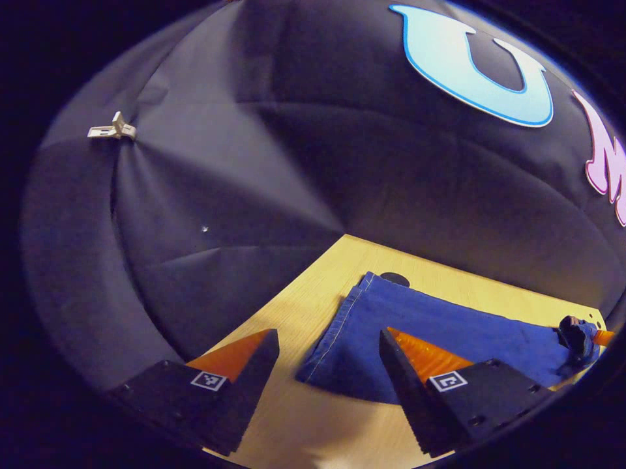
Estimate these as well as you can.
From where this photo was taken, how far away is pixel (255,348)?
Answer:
11.2cm
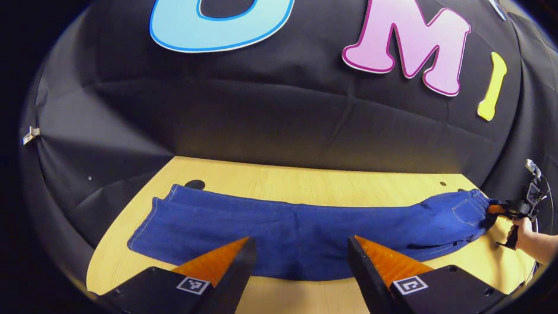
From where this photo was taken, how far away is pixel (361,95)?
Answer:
36.0cm
